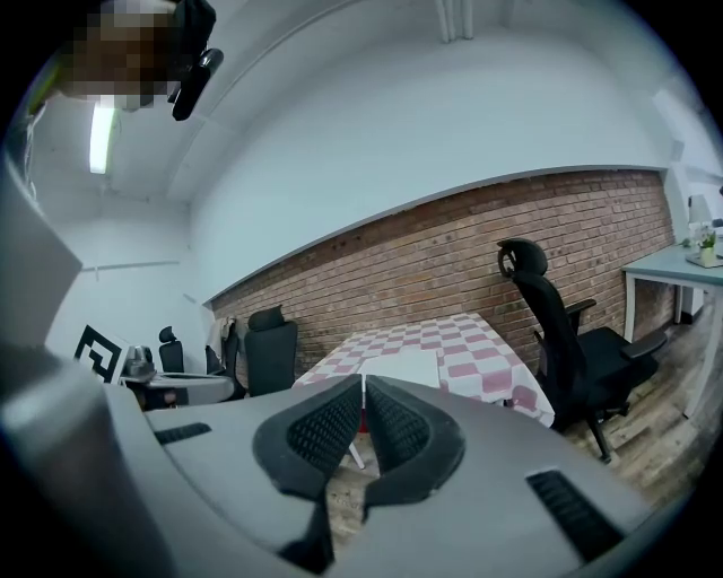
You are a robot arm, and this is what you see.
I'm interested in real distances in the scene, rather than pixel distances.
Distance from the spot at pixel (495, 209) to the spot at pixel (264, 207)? approx 163.4 cm
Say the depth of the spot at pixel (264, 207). Roughly 122.3 cm from the viewpoint.
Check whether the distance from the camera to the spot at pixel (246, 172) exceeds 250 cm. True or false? False
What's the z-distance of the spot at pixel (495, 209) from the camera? 77.0 cm from the camera.
